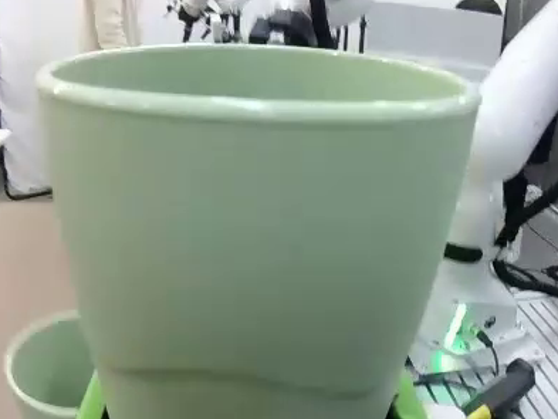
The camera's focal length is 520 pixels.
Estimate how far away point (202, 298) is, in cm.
6.7
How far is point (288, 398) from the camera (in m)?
0.076
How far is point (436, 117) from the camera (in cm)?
6.2
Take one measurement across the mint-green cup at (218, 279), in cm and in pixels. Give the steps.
Real size ≈ 5.8 cm
Opposite edges: (69, 255), (422, 312)
Size in pixels = sqrt((422 - 69)^2 + (312 - 255)^2) = 358 px
